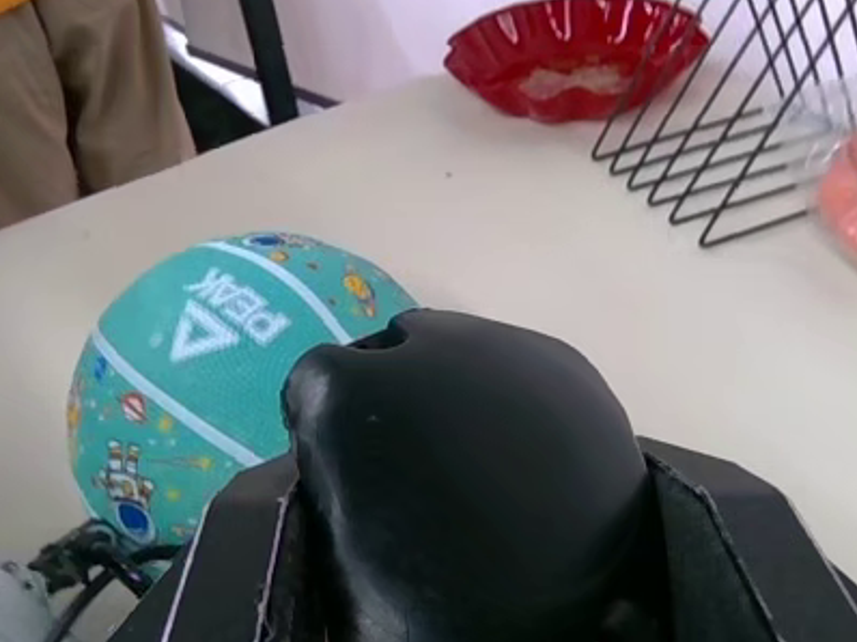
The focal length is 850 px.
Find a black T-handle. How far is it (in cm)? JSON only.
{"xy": [457, 518], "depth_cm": 7.8}
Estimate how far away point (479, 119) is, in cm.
75.5
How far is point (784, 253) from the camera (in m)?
0.555
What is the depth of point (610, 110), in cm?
69.4
